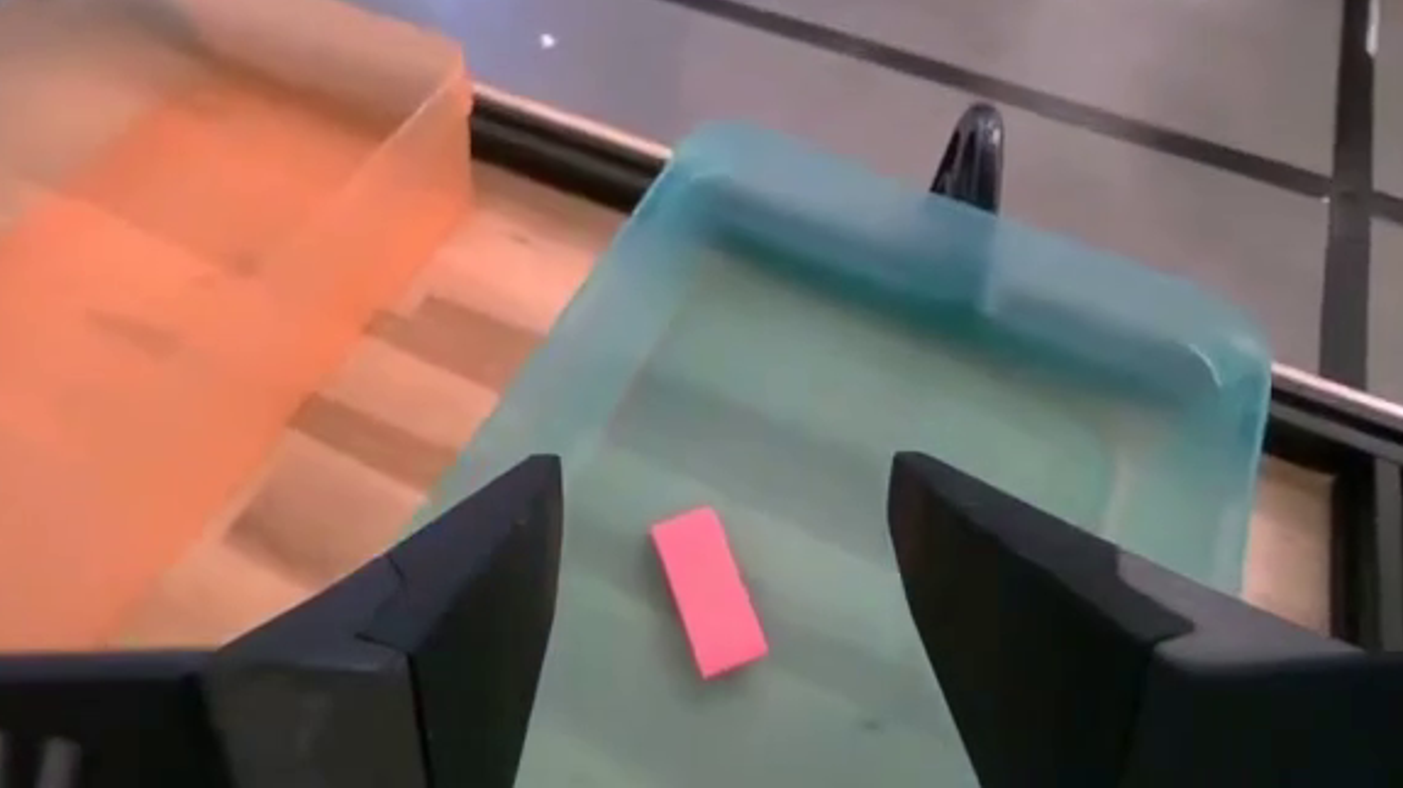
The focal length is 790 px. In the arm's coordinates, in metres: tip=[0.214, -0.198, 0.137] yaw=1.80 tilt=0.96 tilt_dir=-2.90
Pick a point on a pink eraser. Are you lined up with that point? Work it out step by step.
Pink eraser: pixel (706, 589)
Where the gripper would land if lowered vertically: (707, 700)
Gap right in the image ≈ 0.000 m
Gap up in the image ≈ 0.031 m
Image right, in the arm's axes = (cos(yaw), sin(yaw)) = (cos(1.80), sin(1.80)) = (-0.227, 0.974)
Image up, in the arm's axes = (-sin(yaw), cos(yaw)) = (-0.974, -0.227)
Move = gap right · image right + gap up · image up = 0.000 · (-0.227, 0.974) + 0.031 · (-0.974, -0.227) = (-0.030, -0.007) m
New position = tip + move = (0.214, -0.198) + (-0.030, -0.007) = (0.184, -0.205) m
Distance to move = √((-0.030)² + (-0.007)²) = 0.031 m
Lined up (within 0.02 m)? 0.031 ≥ 0.02, so no
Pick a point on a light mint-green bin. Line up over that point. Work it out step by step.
Light mint-green bin: pixel (1135, 350)
Where the gripper would land if lowered vertically: (707, 700)
Gap right in the image ≈ 0.144 m
Gap up in the image ≈ 0.101 m
Image right, in the arm's axes = (cos(yaw), sin(yaw)) = (cos(1.80), sin(1.80)) = (-0.227, 0.974)
Image up, in the arm's axes = (-sin(yaw), cos(yaw)) = (-0.974, -0.227)
Move = gap right · image right + gap up · image up = 0.144 · (-0.227, 0.974) + 0.101 · (-0.974, -0.227) = (-0.131, 0.117) m
New position = tip + move = (0.214, -0.198) + (-0.131, 0.117) = (0.083, -0.081) m
Distance to move = √((-0.131)² + 0.117²) = 0.176 m
Already lined up (within 0.02 m)? 0.176 ≥ 0.02, so no
